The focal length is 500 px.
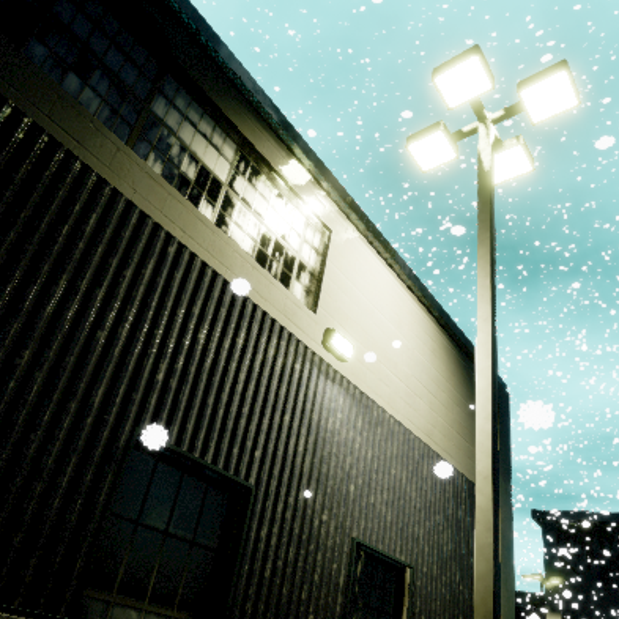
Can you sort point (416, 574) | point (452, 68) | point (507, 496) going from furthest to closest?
point (507, 496) → point (452, 68) → point (416, 574)

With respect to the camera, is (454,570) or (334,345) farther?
(454,570)

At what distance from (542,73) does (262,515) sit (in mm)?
7347

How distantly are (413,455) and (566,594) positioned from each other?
6.78 metres

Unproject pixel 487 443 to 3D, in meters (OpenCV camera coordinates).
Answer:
(1.90, 1.47, 5.66)

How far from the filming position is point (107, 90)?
4985mm

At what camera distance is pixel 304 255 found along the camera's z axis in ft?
23.4

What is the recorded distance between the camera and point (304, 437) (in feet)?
19.6

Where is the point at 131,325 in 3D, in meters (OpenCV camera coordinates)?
(-1.61, 0.14, 4.36)

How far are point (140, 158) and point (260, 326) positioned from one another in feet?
7.25

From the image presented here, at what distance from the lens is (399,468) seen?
24.9 feet

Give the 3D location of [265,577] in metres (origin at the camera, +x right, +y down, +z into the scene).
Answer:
(-0.45, 2.74, 4.94)

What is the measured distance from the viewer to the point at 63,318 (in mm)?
3852

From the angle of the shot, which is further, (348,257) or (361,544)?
(348,257)

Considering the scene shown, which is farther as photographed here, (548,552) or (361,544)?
(548,552)

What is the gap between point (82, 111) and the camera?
4498 millimetres

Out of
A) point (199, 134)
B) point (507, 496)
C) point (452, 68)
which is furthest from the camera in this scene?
point (507, 496)

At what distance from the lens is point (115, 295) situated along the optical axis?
431cm

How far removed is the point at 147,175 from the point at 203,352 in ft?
6.03

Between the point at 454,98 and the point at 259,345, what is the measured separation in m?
5.31

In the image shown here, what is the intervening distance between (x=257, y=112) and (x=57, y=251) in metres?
3.72

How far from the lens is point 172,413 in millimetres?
4493

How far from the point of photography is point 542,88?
814cm
